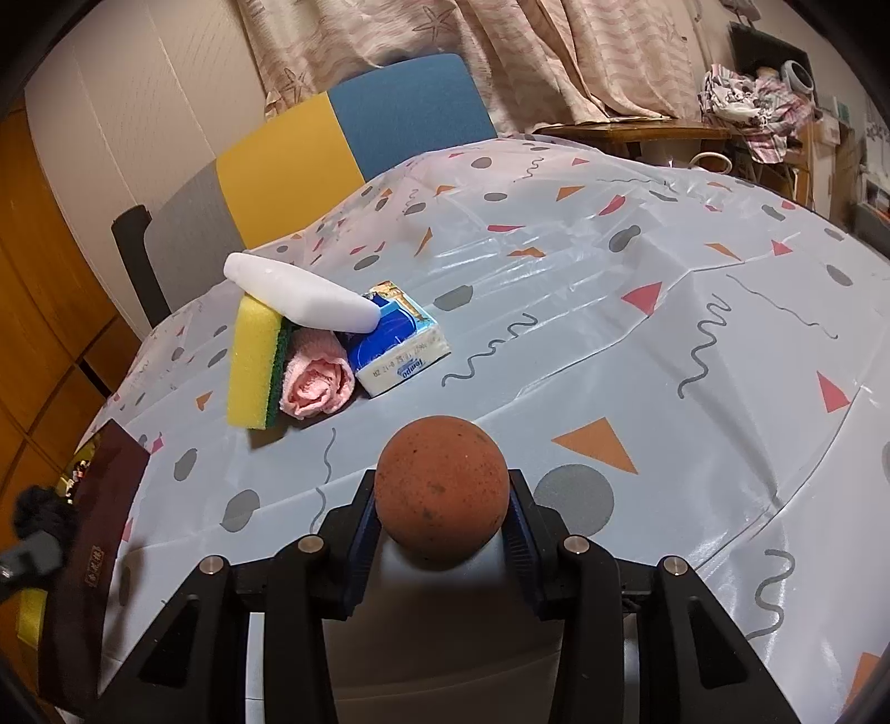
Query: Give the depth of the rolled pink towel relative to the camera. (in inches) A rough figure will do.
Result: 7 inches.
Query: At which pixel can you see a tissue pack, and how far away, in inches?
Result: (404, 348), 7 inches
